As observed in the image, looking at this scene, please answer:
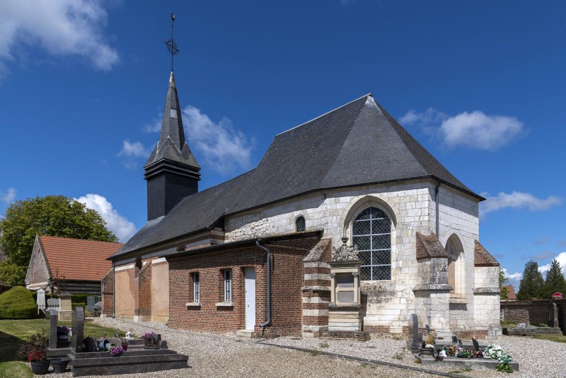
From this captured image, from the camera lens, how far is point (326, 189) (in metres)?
16.0

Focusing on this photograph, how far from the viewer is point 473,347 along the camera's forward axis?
35.1 ft

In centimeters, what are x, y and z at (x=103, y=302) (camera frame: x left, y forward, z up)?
(1088, 2803, -687)

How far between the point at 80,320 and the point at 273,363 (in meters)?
4.21

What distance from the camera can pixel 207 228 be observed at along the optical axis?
20.2 meters

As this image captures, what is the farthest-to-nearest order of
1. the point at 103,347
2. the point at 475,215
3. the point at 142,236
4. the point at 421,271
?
the point at 142,236
the point at 475,215
the point at 421,271
the point at 103,347

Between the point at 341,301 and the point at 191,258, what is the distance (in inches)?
250

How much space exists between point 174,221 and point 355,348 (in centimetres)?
1612

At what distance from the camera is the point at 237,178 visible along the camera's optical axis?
2503 centimetres

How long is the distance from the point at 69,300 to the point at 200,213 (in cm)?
781

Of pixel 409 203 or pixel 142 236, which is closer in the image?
pixel 409 203

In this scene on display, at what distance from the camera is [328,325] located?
47.5 feet

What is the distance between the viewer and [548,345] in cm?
1488

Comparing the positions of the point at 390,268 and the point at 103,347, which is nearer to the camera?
the point at 103,347

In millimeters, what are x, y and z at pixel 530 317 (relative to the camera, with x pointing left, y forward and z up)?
(-13660, 25469, -7096)

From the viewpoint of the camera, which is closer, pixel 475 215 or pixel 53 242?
pixel 475 215

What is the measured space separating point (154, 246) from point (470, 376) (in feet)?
61.1

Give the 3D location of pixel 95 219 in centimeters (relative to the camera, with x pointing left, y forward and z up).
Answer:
(1761, 4350, -291)

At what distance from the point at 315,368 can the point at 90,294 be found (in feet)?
84.6

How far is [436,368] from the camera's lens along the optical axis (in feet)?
32.5

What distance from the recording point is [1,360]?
10445 mm

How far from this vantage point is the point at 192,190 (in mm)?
31094

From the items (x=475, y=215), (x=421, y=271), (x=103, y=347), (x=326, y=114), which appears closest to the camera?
(x=103, y=347)
